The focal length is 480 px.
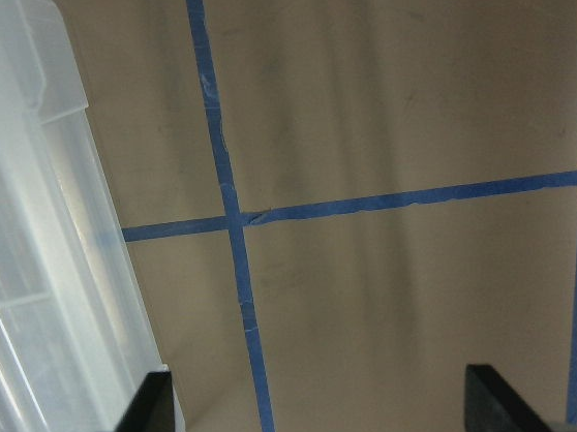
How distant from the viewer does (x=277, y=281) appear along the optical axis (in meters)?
0.340

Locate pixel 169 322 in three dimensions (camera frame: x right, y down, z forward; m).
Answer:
(-0.087, 0.078, 0.349)

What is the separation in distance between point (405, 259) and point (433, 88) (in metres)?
0.117

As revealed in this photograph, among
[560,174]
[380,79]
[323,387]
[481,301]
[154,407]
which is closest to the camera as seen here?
[154,407]

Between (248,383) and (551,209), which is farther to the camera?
(248,383)

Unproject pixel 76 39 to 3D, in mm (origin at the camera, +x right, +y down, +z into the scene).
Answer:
(-129, -107, 285)

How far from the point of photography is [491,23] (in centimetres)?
28.5

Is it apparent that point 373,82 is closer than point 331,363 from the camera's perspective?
Yes

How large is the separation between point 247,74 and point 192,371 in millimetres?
221

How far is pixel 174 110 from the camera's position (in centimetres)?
30.0

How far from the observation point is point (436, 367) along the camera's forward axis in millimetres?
364

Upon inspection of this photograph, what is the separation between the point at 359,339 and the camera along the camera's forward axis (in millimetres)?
356

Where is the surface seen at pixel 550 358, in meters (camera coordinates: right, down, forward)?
(0.196, 0.106, 0.362)

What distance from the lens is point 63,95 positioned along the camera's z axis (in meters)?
0.295

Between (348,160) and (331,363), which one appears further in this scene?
(331,363)

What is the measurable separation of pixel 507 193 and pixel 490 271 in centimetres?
5.7

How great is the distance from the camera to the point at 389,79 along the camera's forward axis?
295mm

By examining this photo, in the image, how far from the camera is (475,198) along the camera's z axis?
32.1 cm

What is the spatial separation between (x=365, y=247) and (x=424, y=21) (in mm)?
150

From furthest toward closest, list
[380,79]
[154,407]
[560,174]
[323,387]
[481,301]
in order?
1. [323,387]
2. [481,301]
3. [560,174]
4. [380,79]
5. [154,407]

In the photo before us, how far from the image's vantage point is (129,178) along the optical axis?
31.4 cm

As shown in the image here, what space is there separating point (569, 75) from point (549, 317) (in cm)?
17.1

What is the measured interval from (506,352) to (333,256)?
15.2 centimetres
